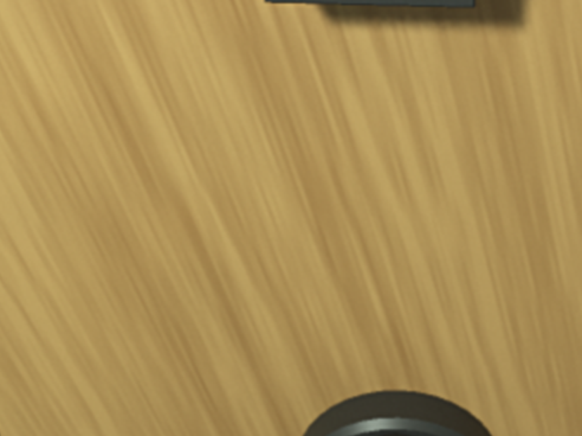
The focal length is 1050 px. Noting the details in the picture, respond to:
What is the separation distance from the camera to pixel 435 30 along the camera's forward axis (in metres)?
0.346

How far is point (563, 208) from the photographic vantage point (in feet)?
1.235

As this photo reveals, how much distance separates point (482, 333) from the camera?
0.411 metres

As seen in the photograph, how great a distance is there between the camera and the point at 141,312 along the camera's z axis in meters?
0.423
